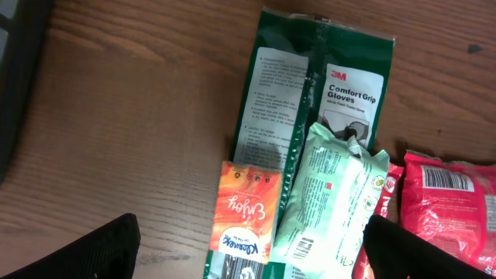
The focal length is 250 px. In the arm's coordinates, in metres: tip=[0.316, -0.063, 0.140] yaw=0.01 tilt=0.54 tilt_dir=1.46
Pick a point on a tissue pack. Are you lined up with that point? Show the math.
Tissue pack: at (247, 209)
Where the gripper would land: (239, 191)
Error right in the picture ~ 0.006 m
Error up in the picture ~ -0.014 m
Picture right, in the arm's axes = (cos(yaw), sin(yaw)) = (cos(0.01), sin(0.01)) = (1.000, 0.010)
Picture up, in the arm's axes = (-sin(yaw), cos(yaw)) = (-0.010, 1.000)
Move = error right * picture right + error up * picture up = 0.006 * (1.000, 0.010) + (-0.014) * (-0.010, 1.000) = (0.006, -0.014) m
Target = tip + move = (0.316, -0.063) + (0.006, -0.014) = (0.322, -0.077) m
Length of the move = sqrt(0.006**2 + (-0.014)**2) = 0.015 m
Lined up (within 0.02 m)? 0.015 < 0.02, so yes
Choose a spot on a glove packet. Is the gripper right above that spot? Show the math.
Glove packet: at (318, 85)
Where the gripper would land: (239, 191)
Error right in the picture ~ 0.075 m
Error up in the picture ~ 0.097 m
Picture right, in the arm's axes = (cos(yaw), sin(yaw)) = (cos(0.01), sin(0.01)) = (1.000, 0.010)
Picture up, in the arm's axes = (-sin(yaw), cos(yaw)) = (-0.010, 1.000)
Move = error right * picture right + error up * picture up = 0.075 * (1.000, 0.010) + 0.097 * (-0.010, 1.000) = (0.074, 0.098) m
Target = tip + move = (0.316, -0.063) + (0.074, 0.098) = (0.390, 0.035) m
Length of the move = sqrt(0.074**2 + 0.098**2) = 0.123 m
Lined up (within 0.02 m)? 0.123 >= 0.02, so no
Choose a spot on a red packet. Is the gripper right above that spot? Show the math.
Red packet: at (449, 202)
Where the gripper would land: (239, 191)
Error right in the picture ~ 0.181 m
Error up in the picture ~ -0.010 m
Picture right, in the arm's axes = (cos(yaw), sin(yaw)) = (cos(0.01), sin(0.01)) = (1.000, 0.010)
Picture up, in the arm's axes = (-sin(yaw), cos(yaw)) = (-0.010, 1.000)
Move = error right * picture right + error up * picture up = 0.181 * (1.000, 0.010) + (-0.010) * (-0.010, 1.000) = (0.181, -0.008) m
Target = tip + move = (0.316, -0.063) + (0.181, -0.008) = (0.497, -0.071) m
Length of the move = sqrt(0.181**2 + (-0.008)**2) = 0.181 m
Lined up (within 0.02 m)? 0.181 >= 0.02, so no
